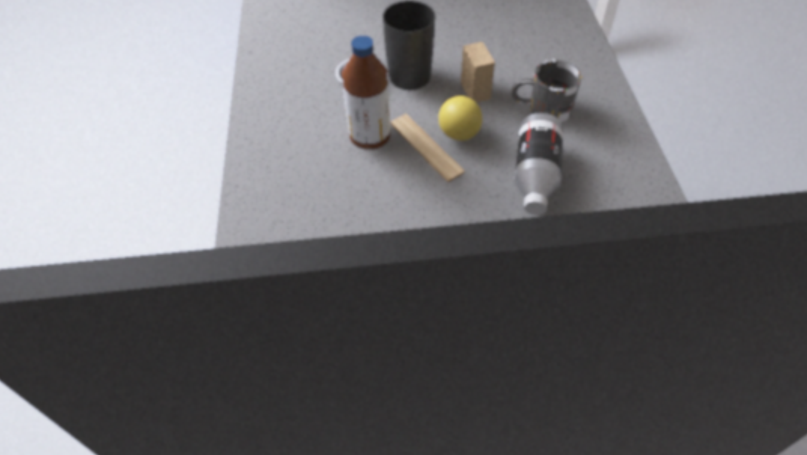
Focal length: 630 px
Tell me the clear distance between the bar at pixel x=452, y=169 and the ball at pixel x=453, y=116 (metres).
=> 0.019
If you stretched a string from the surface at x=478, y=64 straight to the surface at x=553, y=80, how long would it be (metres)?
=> 0.135
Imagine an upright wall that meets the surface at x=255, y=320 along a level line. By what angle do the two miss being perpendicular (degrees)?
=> 90
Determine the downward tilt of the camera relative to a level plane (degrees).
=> 55
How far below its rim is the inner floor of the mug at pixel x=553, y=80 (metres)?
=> 0.067
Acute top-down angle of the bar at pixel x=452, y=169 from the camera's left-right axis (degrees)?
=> 55
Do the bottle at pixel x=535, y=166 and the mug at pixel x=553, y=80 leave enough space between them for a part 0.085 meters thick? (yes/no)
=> no
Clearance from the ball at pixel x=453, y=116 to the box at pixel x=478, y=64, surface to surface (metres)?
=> 0.039
